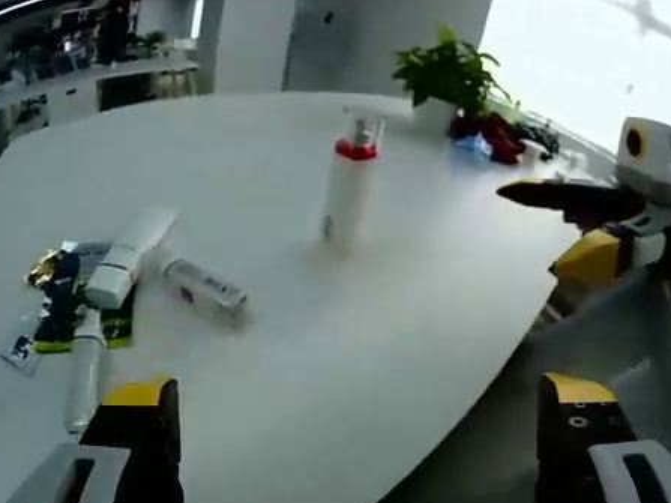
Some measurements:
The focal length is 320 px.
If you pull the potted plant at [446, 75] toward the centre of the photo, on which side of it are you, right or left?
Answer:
left
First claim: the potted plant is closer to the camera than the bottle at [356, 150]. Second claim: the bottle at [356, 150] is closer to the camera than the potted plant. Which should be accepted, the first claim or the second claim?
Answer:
the second claim
